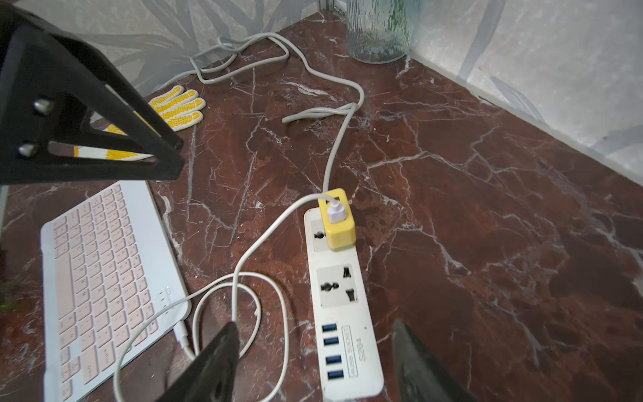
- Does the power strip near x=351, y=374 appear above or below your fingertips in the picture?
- below
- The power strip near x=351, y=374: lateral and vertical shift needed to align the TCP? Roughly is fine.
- 29 millimeters to the right, 103 millimeters down
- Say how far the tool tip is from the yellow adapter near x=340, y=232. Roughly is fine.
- 101 millimeters
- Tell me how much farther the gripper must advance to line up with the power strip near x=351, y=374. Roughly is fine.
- 40 millimeters
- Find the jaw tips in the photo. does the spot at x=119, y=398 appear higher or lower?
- lower
